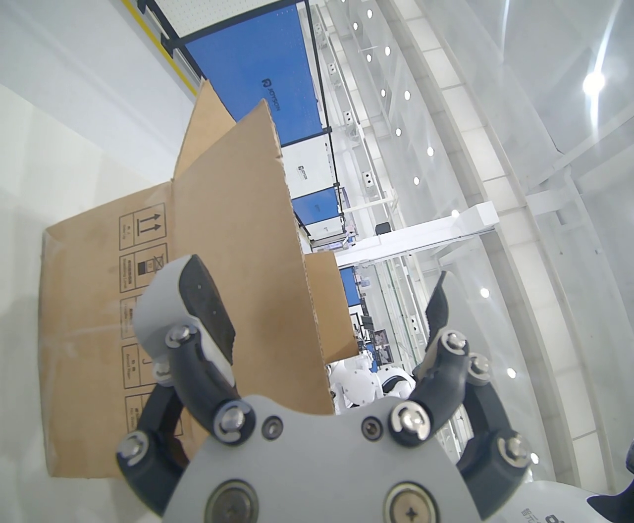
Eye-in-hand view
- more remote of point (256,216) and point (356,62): Point (356,62).
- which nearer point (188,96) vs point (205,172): Point (205,172).
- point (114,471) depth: 165 mm.
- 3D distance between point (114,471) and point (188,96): 2552 mm.
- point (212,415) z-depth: 65 mm.
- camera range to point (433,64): 6307 mm.
